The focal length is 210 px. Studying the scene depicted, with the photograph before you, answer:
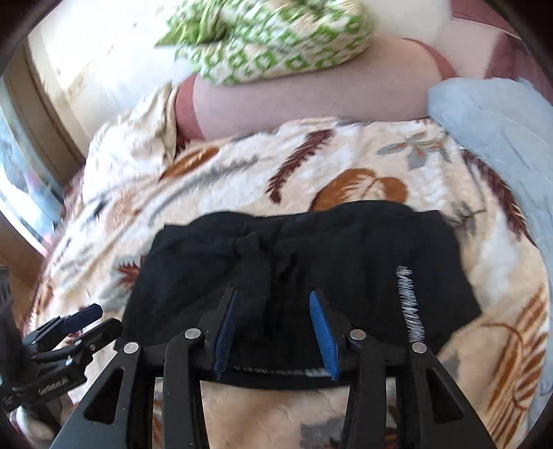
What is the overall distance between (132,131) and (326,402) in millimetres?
663

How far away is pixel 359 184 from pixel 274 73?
30.6cm

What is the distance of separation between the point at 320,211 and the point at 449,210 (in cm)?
16.4

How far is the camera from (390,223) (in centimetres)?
16.4

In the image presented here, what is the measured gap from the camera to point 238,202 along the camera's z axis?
302 mm

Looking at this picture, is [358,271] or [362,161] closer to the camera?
[358,271]

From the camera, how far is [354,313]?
142 millimetres

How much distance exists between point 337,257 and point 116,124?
2.578 ft

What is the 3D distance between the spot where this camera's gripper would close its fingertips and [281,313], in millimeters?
37

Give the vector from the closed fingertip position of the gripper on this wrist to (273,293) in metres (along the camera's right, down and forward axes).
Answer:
(-0.001, 0.007, 0.037)

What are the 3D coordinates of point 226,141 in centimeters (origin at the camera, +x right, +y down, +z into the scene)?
(-11.0, -22.8, 45.4)

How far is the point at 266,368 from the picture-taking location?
0.445 ft

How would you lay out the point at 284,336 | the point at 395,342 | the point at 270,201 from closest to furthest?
the point at 395,342 < the point at 284,336 < the point at 270,201

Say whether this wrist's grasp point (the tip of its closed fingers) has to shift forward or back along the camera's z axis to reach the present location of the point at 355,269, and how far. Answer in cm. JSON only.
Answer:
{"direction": "forward", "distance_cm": 3.1}

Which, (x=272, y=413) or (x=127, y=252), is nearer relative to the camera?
(x=272, y=413)

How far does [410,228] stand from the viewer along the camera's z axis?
15.4cm

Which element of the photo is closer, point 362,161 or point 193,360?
point 193,360

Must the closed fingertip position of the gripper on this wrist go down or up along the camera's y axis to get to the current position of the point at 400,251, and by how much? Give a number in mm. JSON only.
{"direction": "up", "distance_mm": 26}

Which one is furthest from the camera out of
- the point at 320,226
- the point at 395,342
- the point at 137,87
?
the point at 137,87

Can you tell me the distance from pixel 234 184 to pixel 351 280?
9.67 inches

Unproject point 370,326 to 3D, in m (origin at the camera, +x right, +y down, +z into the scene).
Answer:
(0.069, 0.062, 0.130)

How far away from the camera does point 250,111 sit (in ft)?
1.421

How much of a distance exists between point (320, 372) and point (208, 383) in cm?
10.3

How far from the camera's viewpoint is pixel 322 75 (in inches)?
13.62

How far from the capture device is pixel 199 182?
14.37 inches

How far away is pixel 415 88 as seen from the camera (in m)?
0.305

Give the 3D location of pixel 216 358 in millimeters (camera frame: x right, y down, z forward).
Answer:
(-21, 44, 67)
